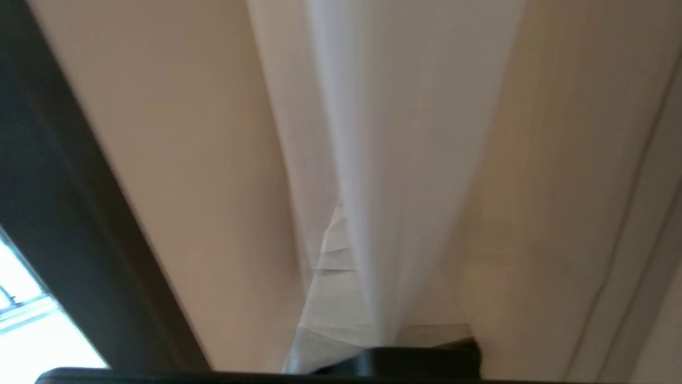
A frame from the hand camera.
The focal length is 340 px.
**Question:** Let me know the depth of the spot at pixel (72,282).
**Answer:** The distance from the camera to the spot at pixel (72,282) is 26.7 cm.

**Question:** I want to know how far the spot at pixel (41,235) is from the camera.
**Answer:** By my estimate, the spot at pixel (41,235) is 25.7 cm from the camera.

